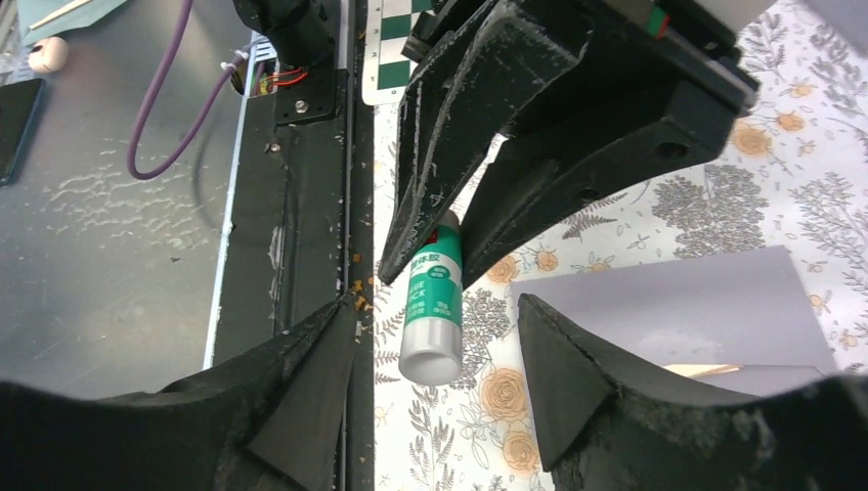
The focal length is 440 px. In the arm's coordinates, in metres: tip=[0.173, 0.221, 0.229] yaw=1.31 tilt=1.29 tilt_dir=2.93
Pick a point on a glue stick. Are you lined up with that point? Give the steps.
Glue stick: at (432, 296)
Where the gripper would land, going straight down: (435, 304)
Error right in the picture: about 0.000 m
Error up in the picture: about 0.001 m
Picture right, in the arm's axes = (cos(yaw), sin(yaw)) = (cos(1.31), sin(1.31)) = (0.258, 0.966)
Picture up, in the arm's axes = (-sin(yaw), cos(yaw)) = (-0.966, 0.258)
Move = error right * picture right + error up * picture up = 0.000 * (0.258, 0.966) + 0.001 * (-0.966, 0.258) = (-0.001, 0.000) m
Target = tip + move = (0.173, 0.221) + (-0.001, 0.000) = (0.172, 0.221) m
Distance to move = sqrt((-0.001)^2 + 0.000^2) = 0.001 m
Lined up (within 0.02 m)? 0.001 < 0.02, so yes
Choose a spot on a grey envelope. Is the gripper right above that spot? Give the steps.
Grey envelope: at (695, 307)
Where the gripper would land, going straight down: (435, 304)
Error right in the picture: about 0.164 m
Error up in the picture: about 0.053 m
Picture right, in the arm's axes = (cos(yaw), sin(yaw)) = (cos(1.31), sin(1.31)) = (0.258, 0.966)
Picture up, in the arm's axes = (-sin(yaw), cos(yaw)) = (-0.966, 0.258)
Move = error right * picture right + error up * picture up = 0.164 * (0.258, 0.966) + 0.053 * (-0.966, 0.258) = (-0.009, 0.172) m
Target = tip + move = (0.173, 0.221) + (-0.009, 0.172) = (0.164, 0.393) m
Distance to move = sqrt((-0.009)^2 + 0.172^2) = 0.172 m
Lined up (within 0.02 m)? 0.172 >= 0.02, so no
